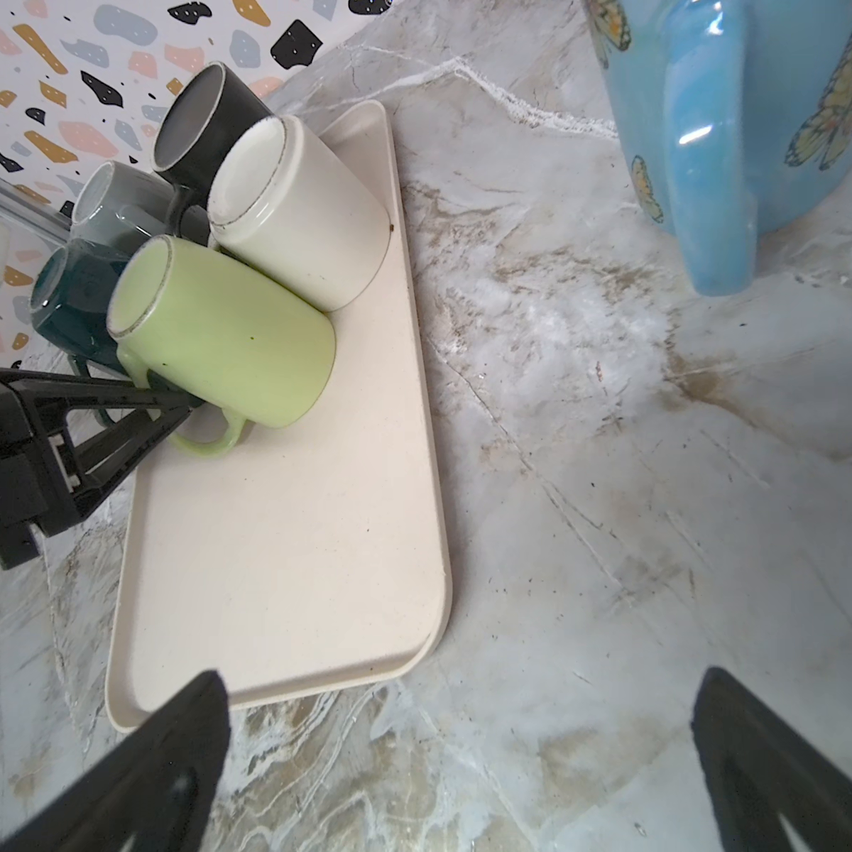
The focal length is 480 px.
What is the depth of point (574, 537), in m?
0.203
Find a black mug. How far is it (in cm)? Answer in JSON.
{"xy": [214, 111], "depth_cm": 29.2}
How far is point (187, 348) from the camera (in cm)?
25.8
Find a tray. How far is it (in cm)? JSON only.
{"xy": [285, 560], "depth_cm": 28.3}
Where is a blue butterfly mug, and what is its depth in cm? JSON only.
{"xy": [735, 81], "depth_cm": 11.8}
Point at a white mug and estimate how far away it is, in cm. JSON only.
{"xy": [295, 217], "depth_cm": 26.7}
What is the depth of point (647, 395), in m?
0.205
